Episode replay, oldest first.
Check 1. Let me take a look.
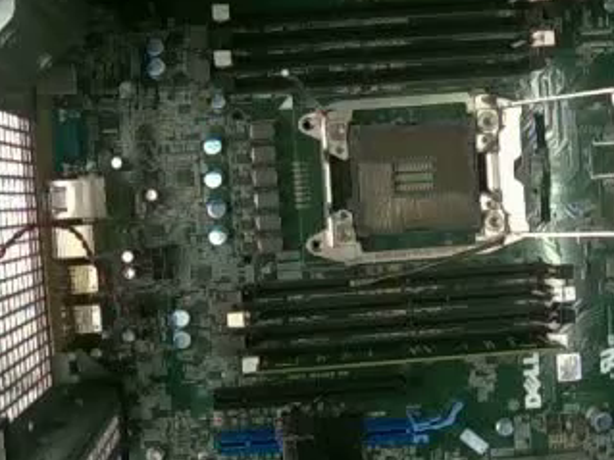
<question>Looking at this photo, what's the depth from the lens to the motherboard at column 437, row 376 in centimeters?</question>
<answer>36.0 cm</answer>
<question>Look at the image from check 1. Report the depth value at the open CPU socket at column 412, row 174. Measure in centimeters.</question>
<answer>35.2 cm</answer>
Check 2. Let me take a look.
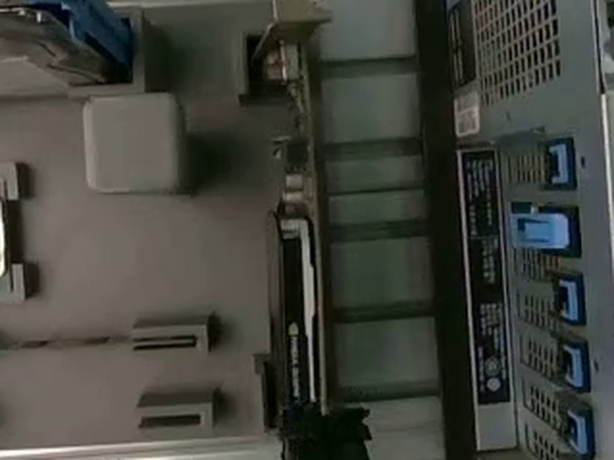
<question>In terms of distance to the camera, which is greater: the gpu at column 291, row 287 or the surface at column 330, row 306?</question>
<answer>the surface at column 330, row 306</answer>
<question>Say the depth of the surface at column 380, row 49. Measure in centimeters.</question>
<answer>36.6 cm</answer>
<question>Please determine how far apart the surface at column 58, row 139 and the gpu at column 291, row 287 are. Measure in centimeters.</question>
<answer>14.5 cm</answer>
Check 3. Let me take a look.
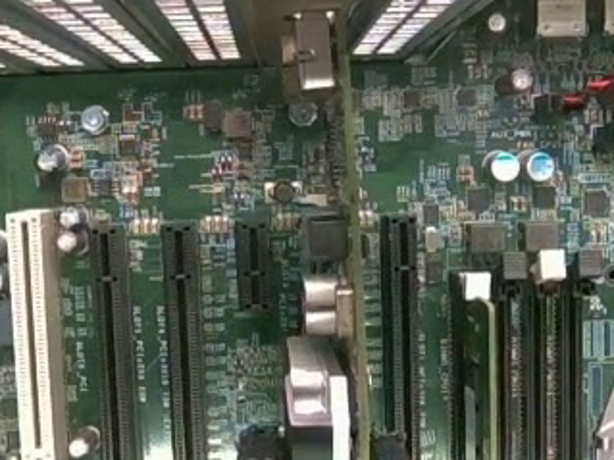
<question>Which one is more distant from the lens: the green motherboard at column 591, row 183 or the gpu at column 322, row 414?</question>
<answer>the green motherboard</answer>
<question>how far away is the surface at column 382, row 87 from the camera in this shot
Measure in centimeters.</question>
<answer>21.4 cm</answer>
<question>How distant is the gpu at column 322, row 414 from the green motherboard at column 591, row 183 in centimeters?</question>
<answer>12.7 cm</answer>
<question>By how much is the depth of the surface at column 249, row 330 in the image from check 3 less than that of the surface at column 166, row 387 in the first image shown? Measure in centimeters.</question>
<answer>13.5 cm</answer>
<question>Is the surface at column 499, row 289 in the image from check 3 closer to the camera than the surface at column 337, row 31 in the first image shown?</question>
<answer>yes</answer>
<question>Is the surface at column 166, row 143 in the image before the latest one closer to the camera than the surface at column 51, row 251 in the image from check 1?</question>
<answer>yes</answer>
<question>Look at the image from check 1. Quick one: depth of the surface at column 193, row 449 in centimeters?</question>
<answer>35.5 cm</answer>
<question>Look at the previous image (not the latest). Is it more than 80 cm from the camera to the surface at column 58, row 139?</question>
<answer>no</answer>
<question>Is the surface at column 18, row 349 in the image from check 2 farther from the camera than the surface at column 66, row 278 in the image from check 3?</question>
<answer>yes</answer>
